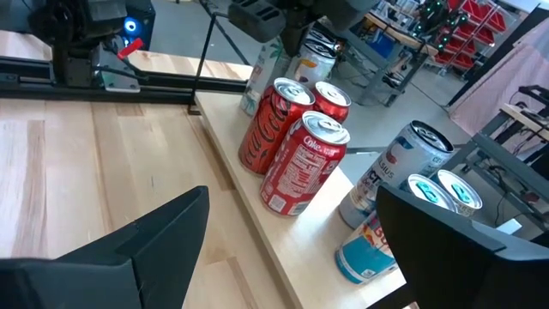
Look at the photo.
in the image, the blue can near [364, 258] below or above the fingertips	below
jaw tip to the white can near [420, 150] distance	24.0 centimetres
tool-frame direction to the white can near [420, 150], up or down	down
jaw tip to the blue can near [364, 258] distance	22.5 centimetres
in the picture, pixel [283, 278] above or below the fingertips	below
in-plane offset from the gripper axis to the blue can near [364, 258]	right: 8.7 centimetres, down: 15.3 centimetres
